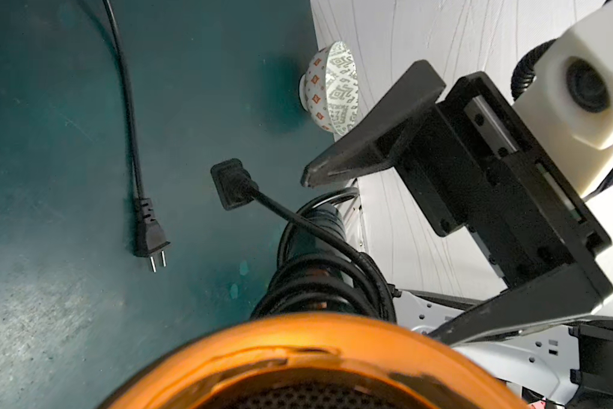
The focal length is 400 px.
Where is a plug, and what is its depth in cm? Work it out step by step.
Location: (151, 242)
Endpoints: (152, 200), (152, 269)
Span in pixels = 269 - 200 = 69 px
True span ≈ 5.6 cm
Distance from the camera = focal length * true span / span in pixels = 400 * 5.6 / 69 = 32.5 cm
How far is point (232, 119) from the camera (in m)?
0.434
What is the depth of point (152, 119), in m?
0.341
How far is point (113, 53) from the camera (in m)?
0.305
